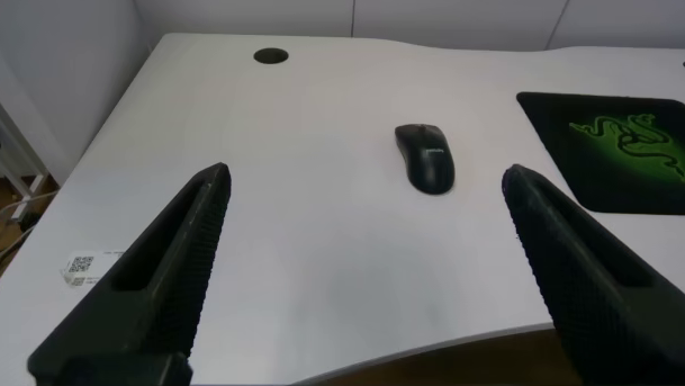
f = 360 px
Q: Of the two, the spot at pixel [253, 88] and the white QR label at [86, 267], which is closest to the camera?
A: From the camera's viewpoint, the closer of the spot at pixel [253, 88] and the white QR label at [86, 267] is the white QR label at [86, 267].
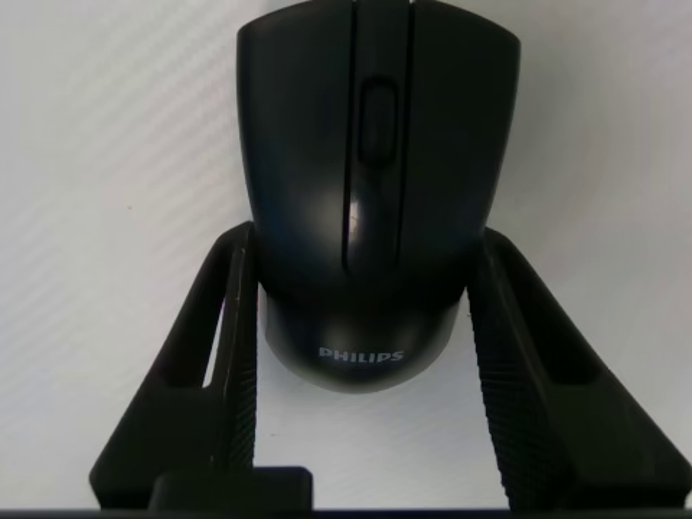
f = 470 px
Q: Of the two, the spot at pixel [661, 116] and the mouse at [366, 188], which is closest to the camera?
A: From the camera's viewpoint, the closer of the spot at pixel [661, 116] and the mouse at [366, 188] is the mouse at [366, 188].
